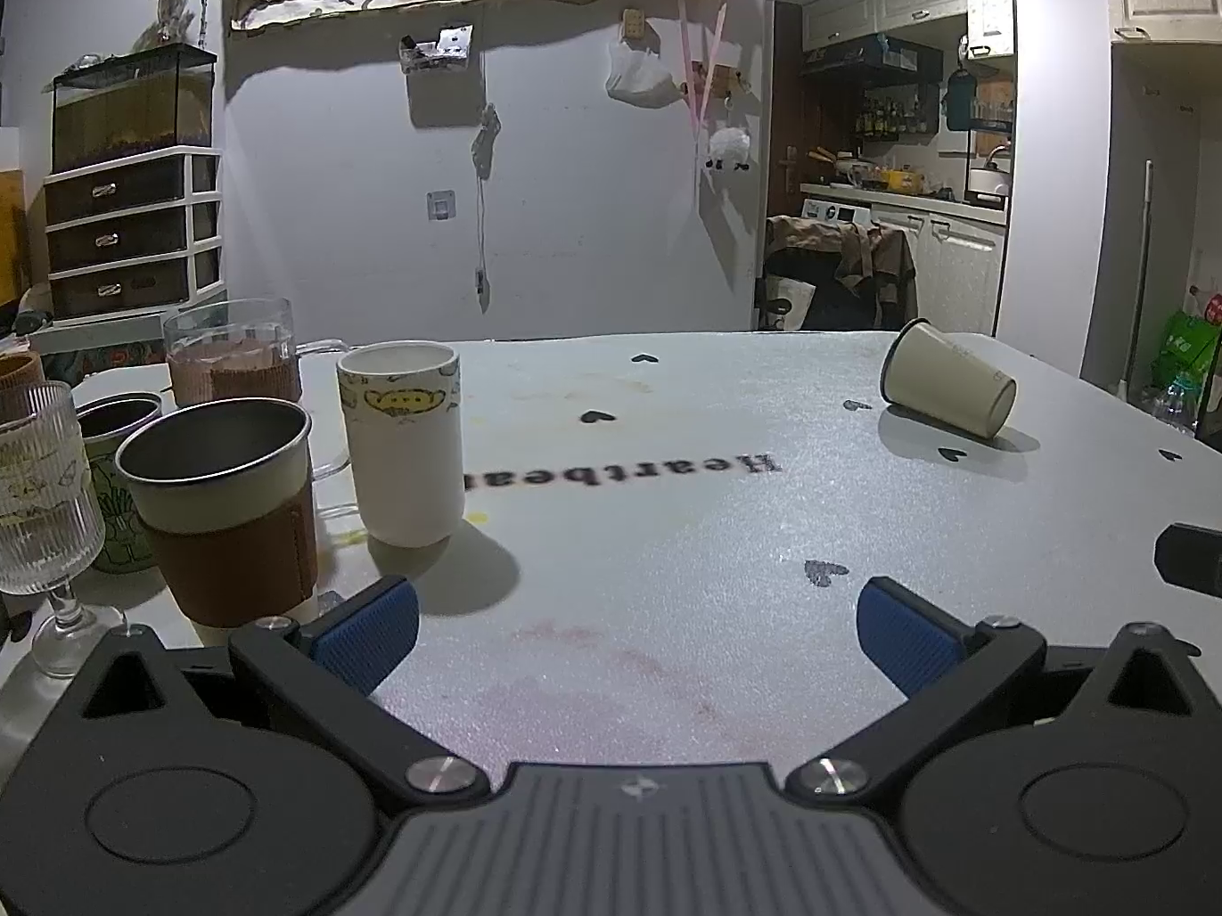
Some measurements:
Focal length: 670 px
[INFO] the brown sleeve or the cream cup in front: brown sleeve
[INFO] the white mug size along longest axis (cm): 11.3
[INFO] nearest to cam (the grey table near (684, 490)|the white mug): white mug
